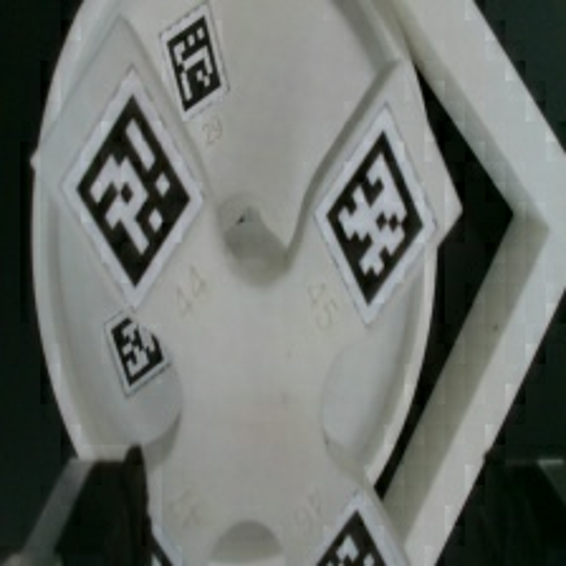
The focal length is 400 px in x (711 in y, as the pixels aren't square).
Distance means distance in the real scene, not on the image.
A straight line from point (198, 228) to point (198, 347) would be 1.9 cm long.
Measured from the camera, point (380, 334) is 23.4 cm away.
Of point (405, 428) and point (170, 140), nearest the camera position is point (170, 140).
The camera sees point (198, 228) at a depth of 10.5 cm.
The distance between the lens and point (198, 347) is 11.0 cm.
In this image, the depth of point (365, 221) is roughly 10.9 cm.
